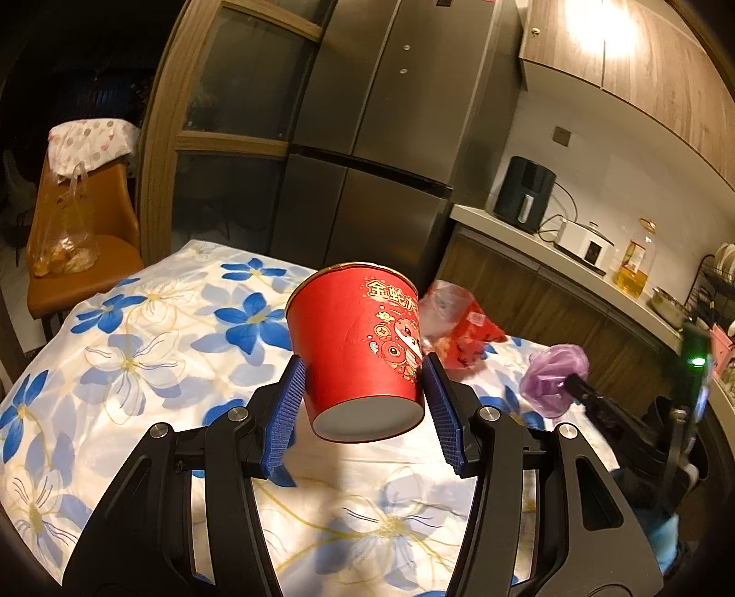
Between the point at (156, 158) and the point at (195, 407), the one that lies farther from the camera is the point at (156, 158).
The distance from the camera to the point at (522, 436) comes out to 2.4 in.
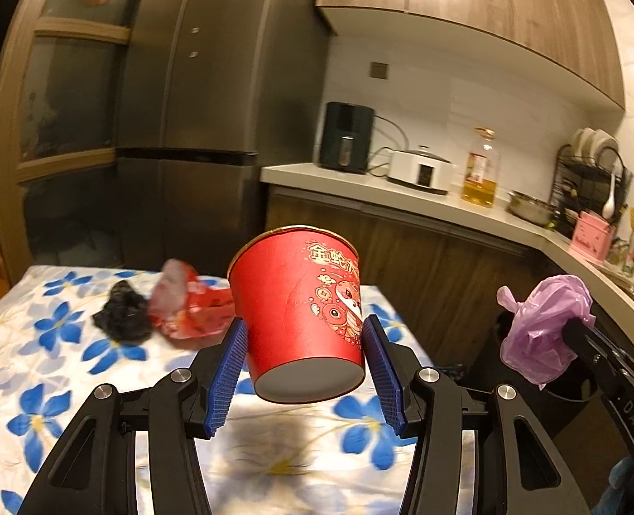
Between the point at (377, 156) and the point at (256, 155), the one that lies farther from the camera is the point at (377, 156).
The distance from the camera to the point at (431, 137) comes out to 46.2 in.
